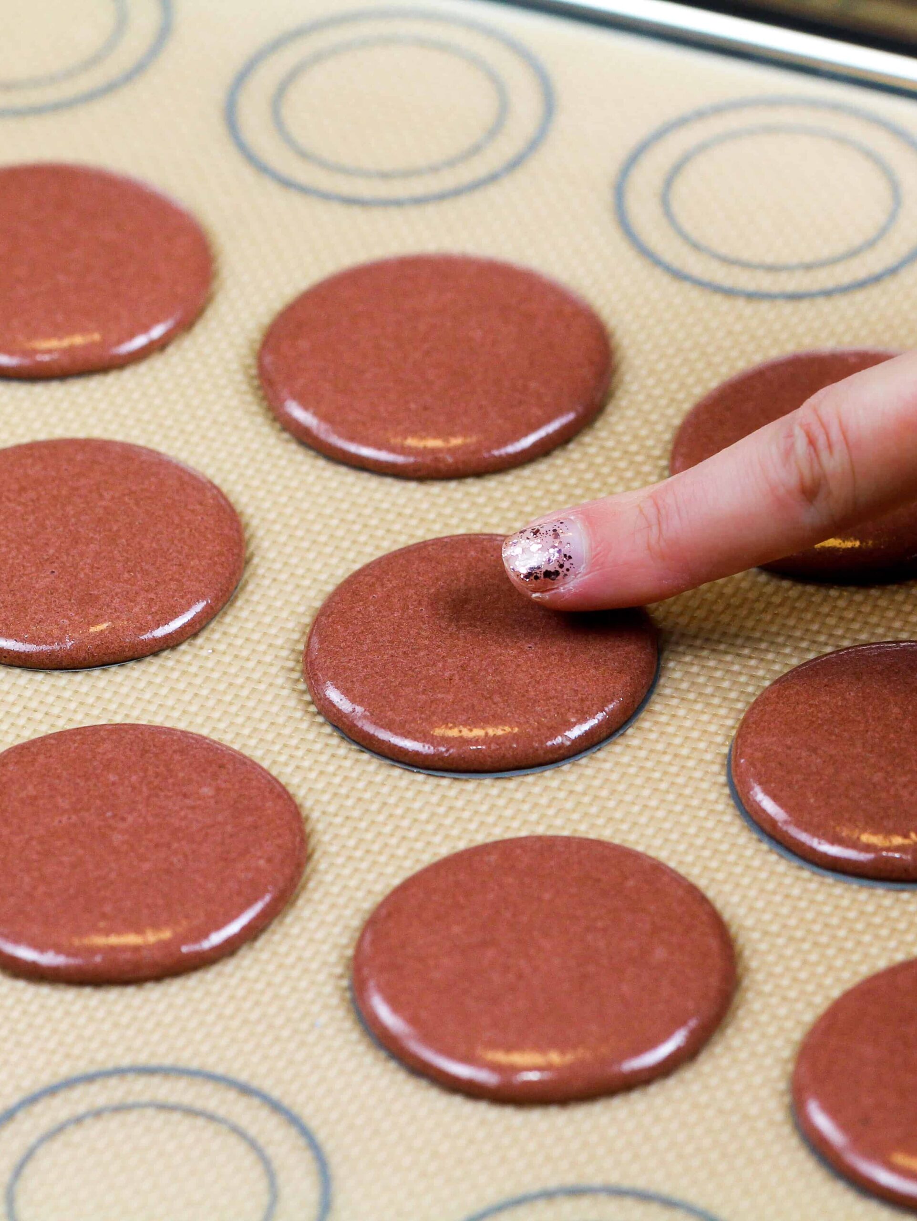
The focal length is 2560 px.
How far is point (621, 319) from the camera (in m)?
0.397
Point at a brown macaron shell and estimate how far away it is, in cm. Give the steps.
Location: (543, 971)
Endpoints: (353, 975), (734, 964)
Apparent span = √((734 - 353)² + (975 - 964)²) = 381 px
Real span ≈ 4.6 cm
Depth = focal length · real span / apparent span = 2560 · 4.6 / 381 = 30.9 cm
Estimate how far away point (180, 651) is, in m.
0.353
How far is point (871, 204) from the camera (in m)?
0.411
